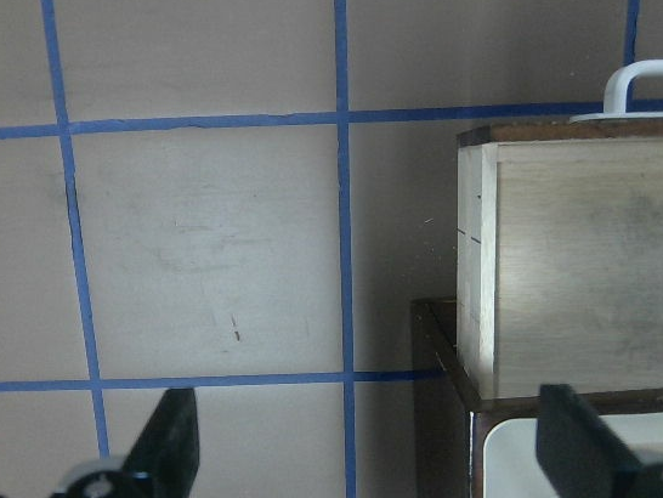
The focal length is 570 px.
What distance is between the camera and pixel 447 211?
0.500 metres

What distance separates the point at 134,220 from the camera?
1.644ft

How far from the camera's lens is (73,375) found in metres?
0.531

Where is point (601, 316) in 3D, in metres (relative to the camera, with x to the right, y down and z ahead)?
(0.182, 0.046, 0.384)

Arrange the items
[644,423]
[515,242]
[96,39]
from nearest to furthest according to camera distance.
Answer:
[644,423] < [515,242] < [96,39]

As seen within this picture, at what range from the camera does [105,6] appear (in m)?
0.466

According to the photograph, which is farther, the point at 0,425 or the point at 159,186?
the point at 0,425

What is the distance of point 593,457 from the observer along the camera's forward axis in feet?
0.367

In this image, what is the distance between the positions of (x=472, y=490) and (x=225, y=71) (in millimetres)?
366

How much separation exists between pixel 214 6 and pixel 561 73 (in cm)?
29.3

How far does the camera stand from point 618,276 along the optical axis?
38.0 centimetres

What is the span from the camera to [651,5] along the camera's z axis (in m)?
0.466

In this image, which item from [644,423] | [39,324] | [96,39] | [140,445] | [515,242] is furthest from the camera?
[39,324]

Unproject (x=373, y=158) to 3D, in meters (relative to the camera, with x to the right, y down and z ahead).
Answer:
(0.036, -0.078, 0.491)

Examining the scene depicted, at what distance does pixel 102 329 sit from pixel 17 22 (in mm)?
272

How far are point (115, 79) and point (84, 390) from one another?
0.942ft

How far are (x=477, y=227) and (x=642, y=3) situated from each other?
0.919 ft

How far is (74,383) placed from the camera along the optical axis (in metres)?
0.532

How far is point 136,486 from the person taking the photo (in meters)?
0.107

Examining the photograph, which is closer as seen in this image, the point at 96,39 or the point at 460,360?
the point at 460,360

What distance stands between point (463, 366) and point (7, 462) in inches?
17.85

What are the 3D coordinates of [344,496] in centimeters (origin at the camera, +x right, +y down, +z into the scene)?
(1.2, 24.2, 55.5)
